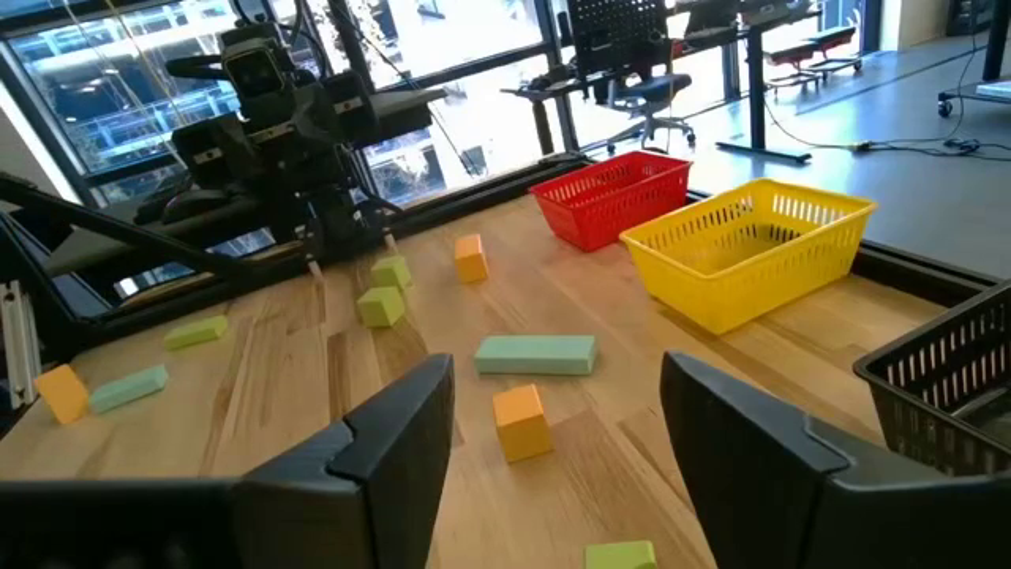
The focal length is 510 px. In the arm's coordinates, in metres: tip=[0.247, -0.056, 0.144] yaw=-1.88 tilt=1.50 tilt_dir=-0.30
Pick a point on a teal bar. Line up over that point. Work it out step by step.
Teal bar: pixel (536, 356)
Spot straight below the gripper: below the image
Offset right in the image ≈ -0.028 m
Offset up in the image ≈ 0.224 m
Image right, in the arm's axes = (cos(yaw), sin(yaw)) = (cos(-1.88), sin(-1.88)) = (-0.304, -0.953)
Image up, in the arm's axes = (-sin(yaw), cos(yaw)) = (0.953, -0.304)
Move = offset right × image right + offset up × image up = -0.028 × (-0.304, -0.953) + 0.224 × (0.953, -0.304) = (0.222, -0.041) m
Target = tip + move = (0.247, -0.056) + (0.222, -0.041) = (0.469, -0.097) m
Length of the move = √(0.222² + (-0.041)²) = 0.226 m
Already lined up (within 0.02 m)? 0.226 ≥ 0.02, so no
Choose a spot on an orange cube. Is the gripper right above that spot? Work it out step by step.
Orange cube: pixel (520, 422)
Spot straight below the gripper: below the image
Offset right in the image ≈ -0.038 m
Offset up in the image ≈ 0.143 m
Image right, in the arm's axes = (cos(yaw), sin(yaw)) = (cos(-1.88), sin(-1.88)) = (-0.304, -0.953)
Image up, in the arm's axes = (-sin(yaw), cos(yaw)) = (0.953, -0.304)
Move = offset right × image right + offset up × image up = -0.038 × (-0.304, -0.953) + 0.143 × (0.953, -0.304) = (0.148, -0.007) m
Target = tip + move = (0.247, -0.056) + (0.148, -0.007) = (0.395, -0.063) m
Length of the move = √(0.148² + (-0.007)²) = 0.148 m
Lined up (within 0.02 m)? 0.148 ≥ 0.02, so no
